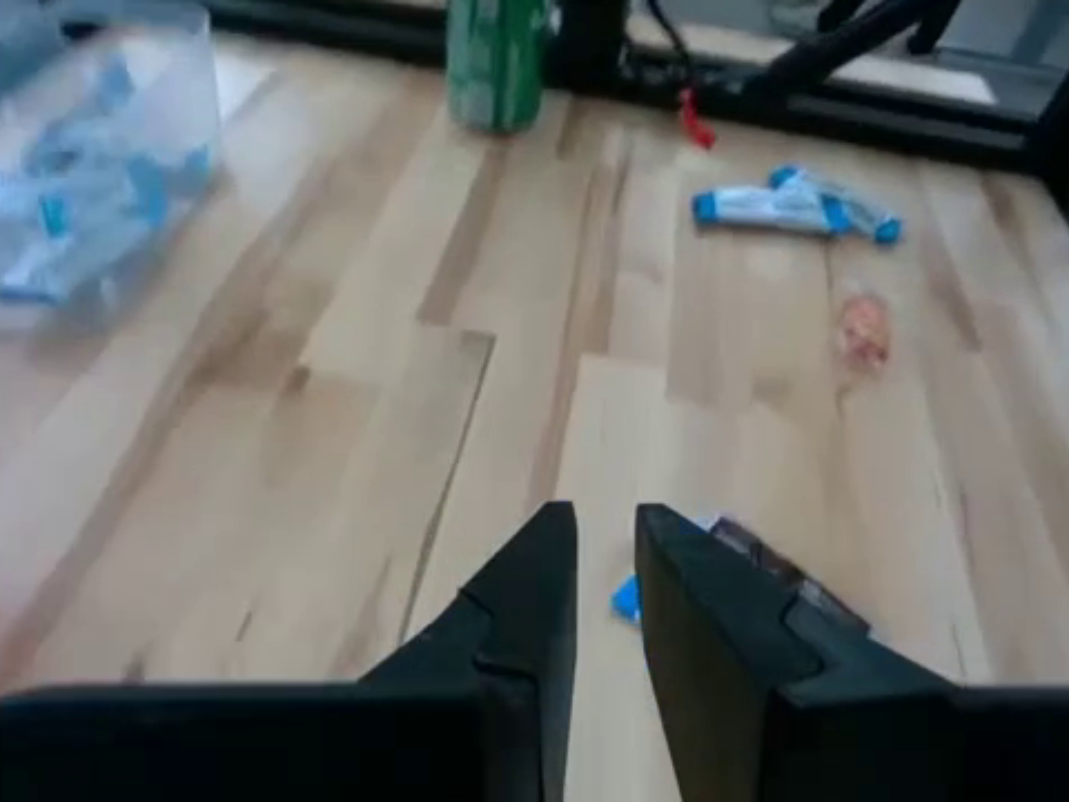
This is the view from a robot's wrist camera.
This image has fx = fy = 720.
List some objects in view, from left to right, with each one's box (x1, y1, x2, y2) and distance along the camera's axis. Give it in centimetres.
- blue and white packet: [22, 56, 136, 176]; 41.5 cm
- green soda can: [445, 0, 548, 134]; 45.0 cm
- blue and white packet: [690, 183, 851, 236]; 45.5 cm
- blue and white packet: [768, 165, 902, 245]; 45.8 cm
- small orange wrapped candy: [837, 290, 891, 372]; 39.1 cm

